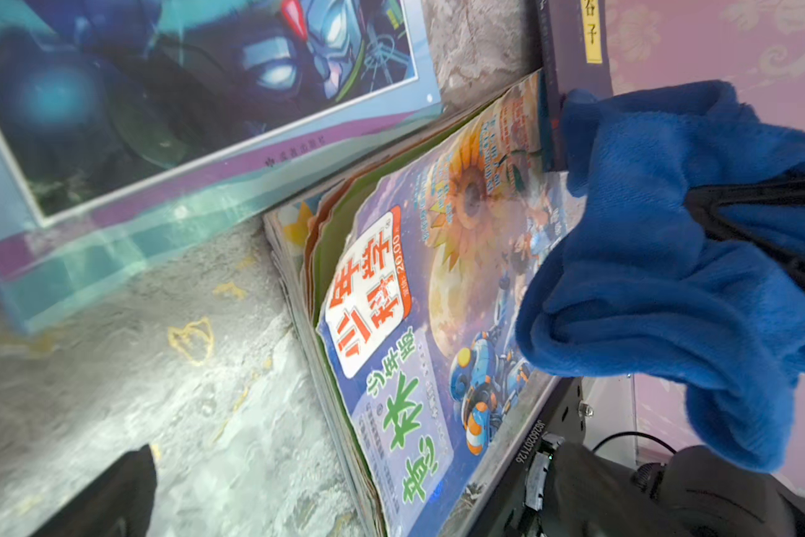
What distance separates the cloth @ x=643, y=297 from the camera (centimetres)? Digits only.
17.0
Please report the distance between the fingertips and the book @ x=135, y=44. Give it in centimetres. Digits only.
11.9
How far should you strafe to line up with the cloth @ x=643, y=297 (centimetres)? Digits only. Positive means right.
11.7
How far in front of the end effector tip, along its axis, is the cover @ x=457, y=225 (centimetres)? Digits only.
14.1
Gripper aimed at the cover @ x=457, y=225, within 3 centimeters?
No
